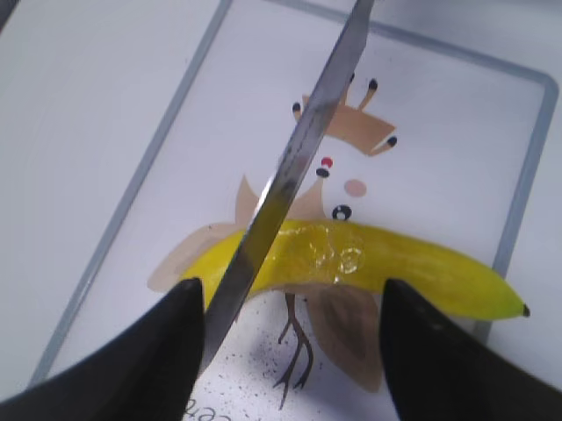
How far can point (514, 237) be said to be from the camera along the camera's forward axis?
0.24 metres

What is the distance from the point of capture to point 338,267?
0.705ft

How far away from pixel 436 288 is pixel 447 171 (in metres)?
0.08

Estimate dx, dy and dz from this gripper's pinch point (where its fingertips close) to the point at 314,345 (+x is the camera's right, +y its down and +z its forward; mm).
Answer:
(15, 49, 118)

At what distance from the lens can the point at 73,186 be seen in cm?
28.0

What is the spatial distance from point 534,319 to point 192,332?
0.21m

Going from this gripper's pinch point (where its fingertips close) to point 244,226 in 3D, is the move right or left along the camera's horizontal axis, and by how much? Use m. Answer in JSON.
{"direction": "left", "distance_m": 0.026}

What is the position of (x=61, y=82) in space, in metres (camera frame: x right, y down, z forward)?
(-0.152, -0.079, 0.298)

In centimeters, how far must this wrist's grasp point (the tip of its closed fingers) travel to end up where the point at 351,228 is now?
10.6

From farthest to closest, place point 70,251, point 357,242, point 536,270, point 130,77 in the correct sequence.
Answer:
point 130,77
point 70,251
point 536,270
point 357,242

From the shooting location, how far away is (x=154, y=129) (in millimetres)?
282

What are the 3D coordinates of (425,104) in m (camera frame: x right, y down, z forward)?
(0.087, -0.057, 0.266)

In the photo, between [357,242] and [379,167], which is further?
[379,167]

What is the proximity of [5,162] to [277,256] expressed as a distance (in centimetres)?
20.2

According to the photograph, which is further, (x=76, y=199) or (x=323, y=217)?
(x=76, y=199)

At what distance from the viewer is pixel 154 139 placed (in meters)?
0.28

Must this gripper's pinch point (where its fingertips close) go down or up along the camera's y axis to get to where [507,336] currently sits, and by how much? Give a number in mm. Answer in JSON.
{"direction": "down", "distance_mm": 43}

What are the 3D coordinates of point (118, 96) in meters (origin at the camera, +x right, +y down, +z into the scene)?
(-0.111, -0.068, 0.292)

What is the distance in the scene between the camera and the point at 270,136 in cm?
27.0

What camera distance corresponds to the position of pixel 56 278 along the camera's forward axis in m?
0.27

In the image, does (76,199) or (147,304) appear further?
(76,199)

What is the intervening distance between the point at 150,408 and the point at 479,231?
0.738 ft

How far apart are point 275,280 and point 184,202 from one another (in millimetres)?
83

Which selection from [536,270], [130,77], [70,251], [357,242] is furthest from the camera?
[130,77]

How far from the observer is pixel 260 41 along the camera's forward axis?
0.941 feet

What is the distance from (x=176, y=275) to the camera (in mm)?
255

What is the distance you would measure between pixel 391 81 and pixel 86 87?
20.3 centimetres
